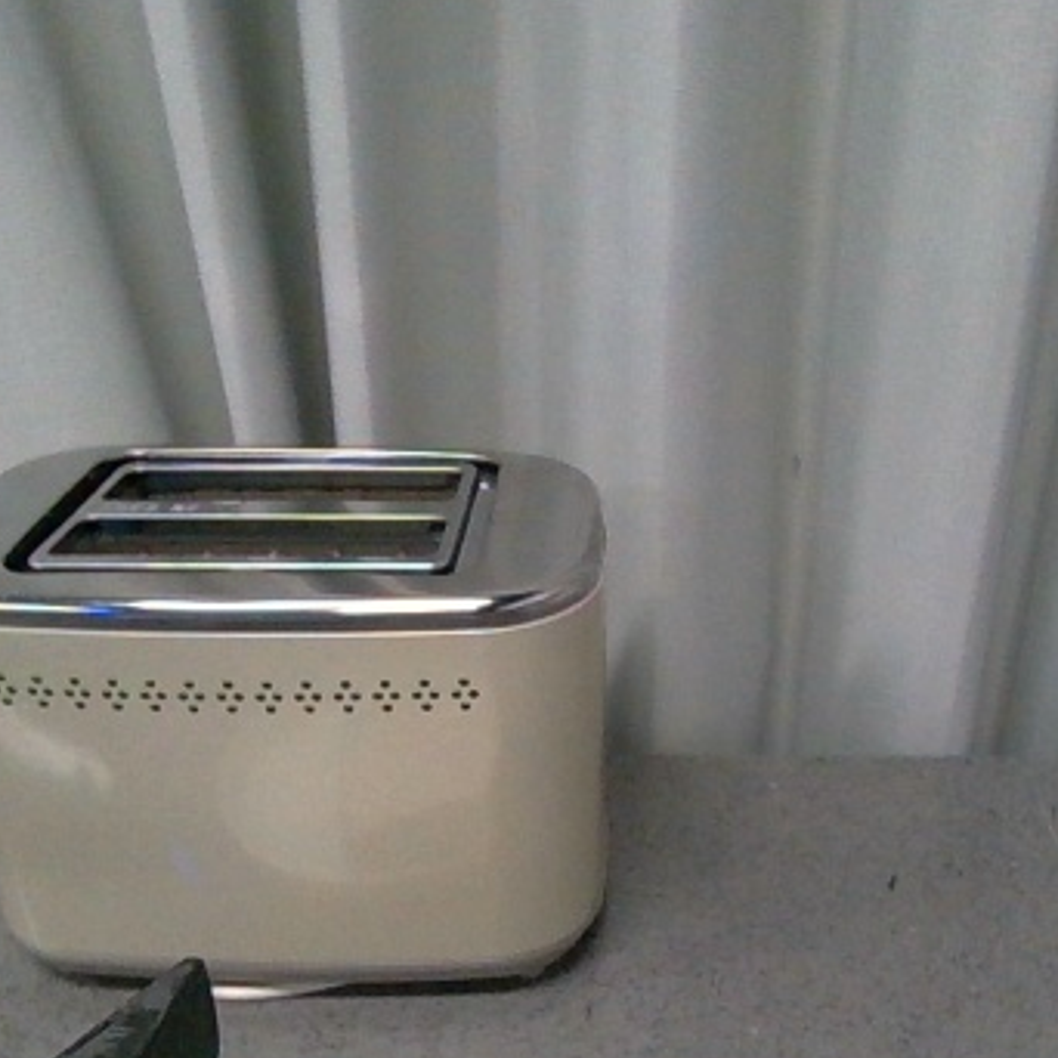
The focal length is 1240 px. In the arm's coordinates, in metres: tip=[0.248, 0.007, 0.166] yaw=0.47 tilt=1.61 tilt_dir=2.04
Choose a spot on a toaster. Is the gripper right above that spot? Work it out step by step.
Toaster: pixel (267, 700)
Where the gripper would land: below the picture
Error right in the picture ≈ -0.125 m
Error up in the picture ≈ 0.297 m
Picture right, in the arm's axes = (cos(yaw), sin(yaw)) = (cos(0.47), sin(0.47)) = (0.892, 0.453)
Picture up, in the arm's axes = (-sin(yaw), cos(yaw)) = (-0.453, 0.892)
Move = error right × picture right + error up × picture up = -0.125 × (0.892, 0.453) + 0.297 × (-0.453, 0.892) = (-0.246, 0.208) m
New position = tip + move = (0.248, 0.007) + (-0.246, 0.208) = (0.002, 0.215) m
Length of the move = √((-0.246)² + 0.208²) = 0.322 m
Lined up (within 0.02 m)? 0.322 ≥ 0.02, so no
